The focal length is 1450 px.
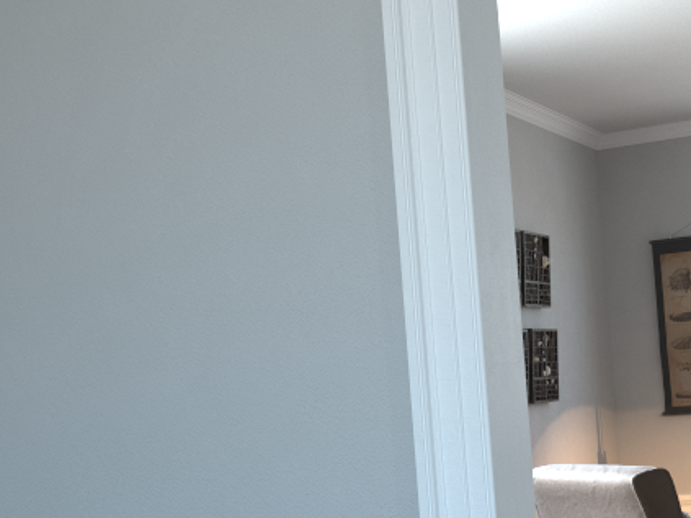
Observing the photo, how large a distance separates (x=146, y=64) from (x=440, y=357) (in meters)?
0.87

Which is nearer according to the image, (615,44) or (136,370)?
(136,370)

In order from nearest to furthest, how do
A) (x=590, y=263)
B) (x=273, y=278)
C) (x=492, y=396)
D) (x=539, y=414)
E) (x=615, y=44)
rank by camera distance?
(x=492, y=396)
(x=273, y=278)
(x=615, y=44)
(x=539, y=414)
(x=590, y=263)

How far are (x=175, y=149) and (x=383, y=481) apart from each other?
2.59ft

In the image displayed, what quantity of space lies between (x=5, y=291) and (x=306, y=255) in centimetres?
73

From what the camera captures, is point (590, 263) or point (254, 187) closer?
point (254, 187)

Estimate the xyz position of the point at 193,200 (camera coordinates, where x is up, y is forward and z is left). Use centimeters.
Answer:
(12, 291, 30)

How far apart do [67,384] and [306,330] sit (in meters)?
0.57

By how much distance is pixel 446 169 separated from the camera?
2.68 m

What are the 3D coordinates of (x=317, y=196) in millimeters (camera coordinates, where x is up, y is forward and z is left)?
(117, 2798, 55)

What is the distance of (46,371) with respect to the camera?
304cm

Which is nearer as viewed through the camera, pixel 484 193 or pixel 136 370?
pixel 484 193

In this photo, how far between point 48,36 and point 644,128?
23.6ft

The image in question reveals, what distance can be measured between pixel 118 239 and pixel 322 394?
1.84ft

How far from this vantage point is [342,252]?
2770 mm

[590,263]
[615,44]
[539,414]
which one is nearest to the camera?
[615,44]

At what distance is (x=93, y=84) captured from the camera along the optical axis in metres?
3.03

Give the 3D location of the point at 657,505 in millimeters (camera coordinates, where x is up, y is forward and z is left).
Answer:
(-952, 5702, -1189)

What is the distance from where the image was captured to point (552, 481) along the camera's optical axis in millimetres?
6168

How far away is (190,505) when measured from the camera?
9.45 feet

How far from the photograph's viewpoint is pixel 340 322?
2763mm

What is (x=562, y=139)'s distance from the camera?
932 cm

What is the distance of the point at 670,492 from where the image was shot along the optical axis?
5735 millimetres
